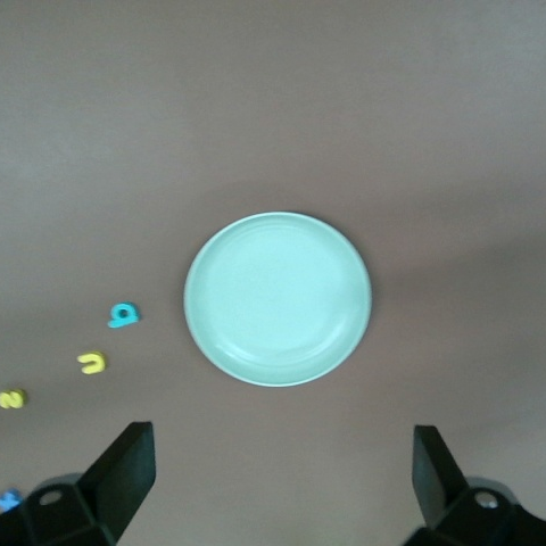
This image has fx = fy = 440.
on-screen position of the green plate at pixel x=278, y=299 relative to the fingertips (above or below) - above
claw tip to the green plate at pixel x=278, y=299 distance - 33.8 centimetres
